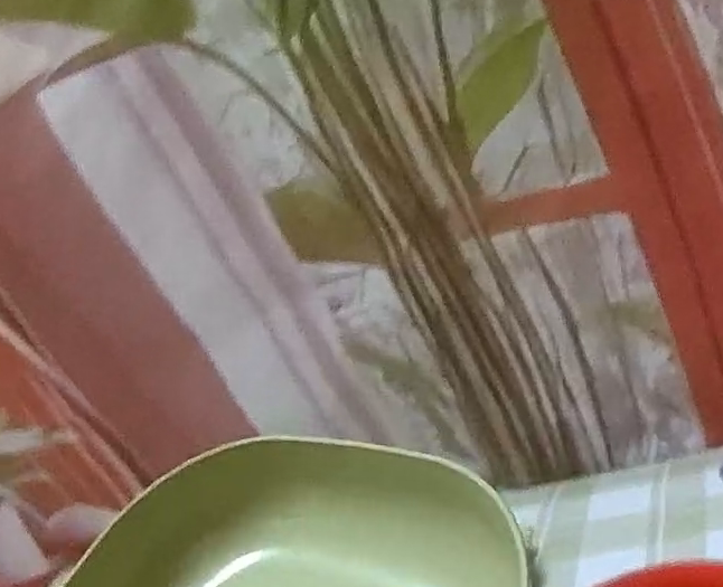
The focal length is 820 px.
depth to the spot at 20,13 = 45.9 cm
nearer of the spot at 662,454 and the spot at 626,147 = The spot at 626,147
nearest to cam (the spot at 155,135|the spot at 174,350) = The spot at 155,135
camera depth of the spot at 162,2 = 44.5 cm
